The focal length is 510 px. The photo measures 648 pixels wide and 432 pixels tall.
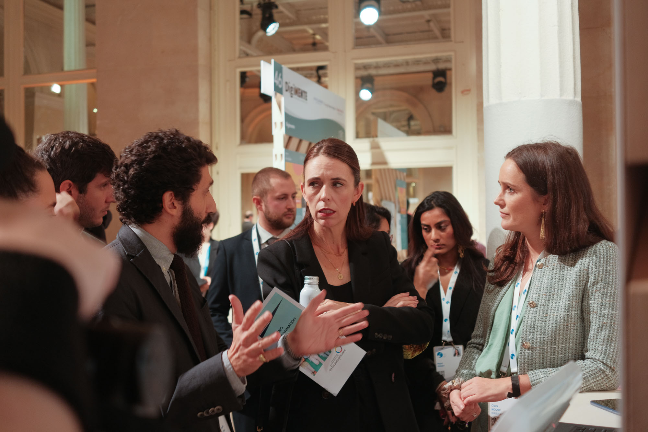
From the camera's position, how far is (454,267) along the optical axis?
2.92m

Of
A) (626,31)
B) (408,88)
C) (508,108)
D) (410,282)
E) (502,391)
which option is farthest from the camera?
(408,88)

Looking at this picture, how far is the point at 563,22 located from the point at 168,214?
7.60 feet

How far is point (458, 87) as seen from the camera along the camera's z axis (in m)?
6.12

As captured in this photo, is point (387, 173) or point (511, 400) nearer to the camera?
point (511, 400)

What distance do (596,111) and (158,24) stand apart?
17.0ft

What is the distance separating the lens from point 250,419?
8.18 feet

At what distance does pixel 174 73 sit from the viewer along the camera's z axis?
6.50 metres

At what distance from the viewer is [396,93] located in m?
6.49

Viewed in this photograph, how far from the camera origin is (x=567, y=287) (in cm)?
171

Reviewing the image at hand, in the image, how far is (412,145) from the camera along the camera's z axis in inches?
252

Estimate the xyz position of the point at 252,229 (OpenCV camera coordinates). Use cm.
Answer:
(-47, 9, 333)

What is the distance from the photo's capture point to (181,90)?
648 cm

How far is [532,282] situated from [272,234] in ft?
6.19

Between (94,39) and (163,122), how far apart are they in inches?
73.0

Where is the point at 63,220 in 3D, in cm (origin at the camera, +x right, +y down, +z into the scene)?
(-24, 0, 46)

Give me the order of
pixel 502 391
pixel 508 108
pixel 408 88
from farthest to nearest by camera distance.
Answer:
pixel 408 88
pixel 508 108
pixel 502 391

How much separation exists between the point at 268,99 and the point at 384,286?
18.3 ft

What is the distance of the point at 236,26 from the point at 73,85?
2719 millimetres

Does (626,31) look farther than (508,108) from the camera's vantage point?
No

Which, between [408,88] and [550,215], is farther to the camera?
[408,88]

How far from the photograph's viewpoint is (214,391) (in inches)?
49.8

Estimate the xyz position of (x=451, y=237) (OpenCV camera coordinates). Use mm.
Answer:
(745, 123, 2977)
